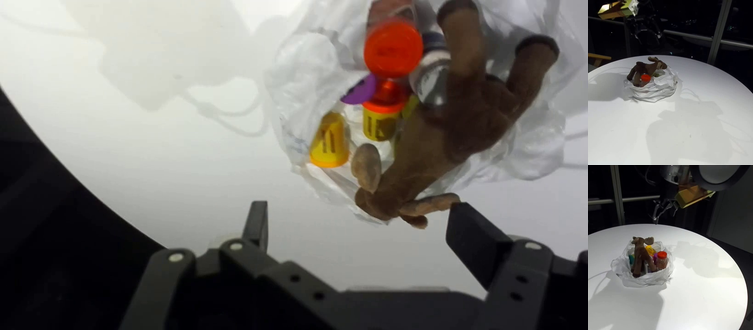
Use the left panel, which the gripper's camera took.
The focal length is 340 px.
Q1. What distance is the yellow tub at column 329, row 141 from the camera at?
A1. 411 mm

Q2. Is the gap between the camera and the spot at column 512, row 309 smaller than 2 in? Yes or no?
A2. no

